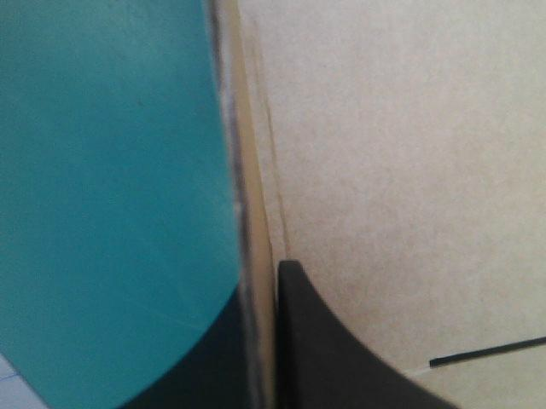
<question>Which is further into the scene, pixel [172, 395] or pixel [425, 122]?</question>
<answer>pixel [425, 122]</answer>
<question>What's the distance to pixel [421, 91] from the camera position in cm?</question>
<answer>19.7 cm</answer>
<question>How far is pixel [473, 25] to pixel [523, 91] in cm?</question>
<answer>3.7 cm</answer>
